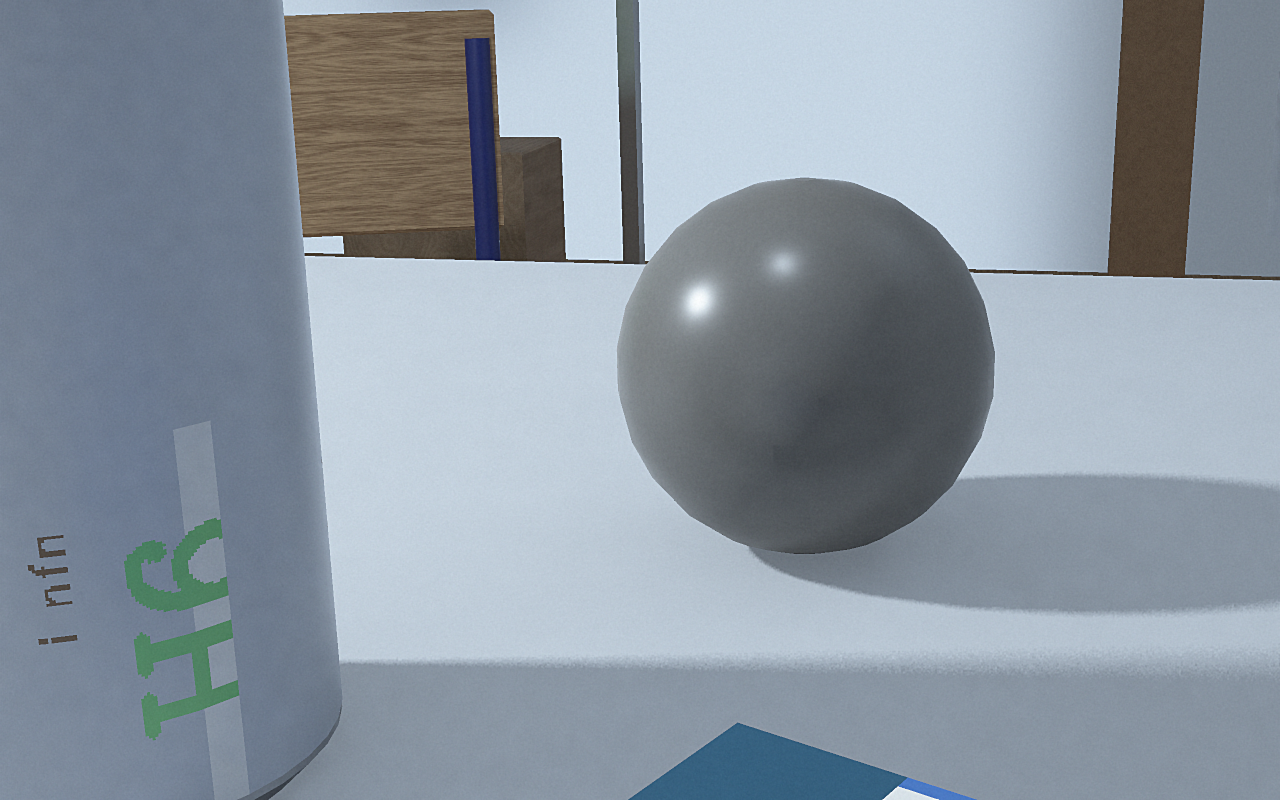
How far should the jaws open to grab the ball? roughly 0.054 meters
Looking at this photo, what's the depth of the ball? roughly 0.211 meters
